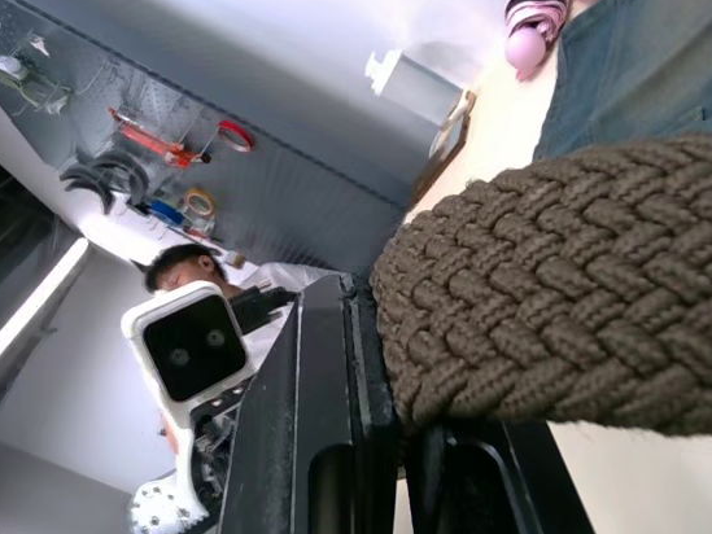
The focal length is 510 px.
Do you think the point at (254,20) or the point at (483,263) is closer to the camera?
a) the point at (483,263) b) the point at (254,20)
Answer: a)
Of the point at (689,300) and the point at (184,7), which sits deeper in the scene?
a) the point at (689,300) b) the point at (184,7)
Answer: b)
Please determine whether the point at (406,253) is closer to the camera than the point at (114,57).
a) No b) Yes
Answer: b)
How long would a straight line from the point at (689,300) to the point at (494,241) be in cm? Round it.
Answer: 2 cm
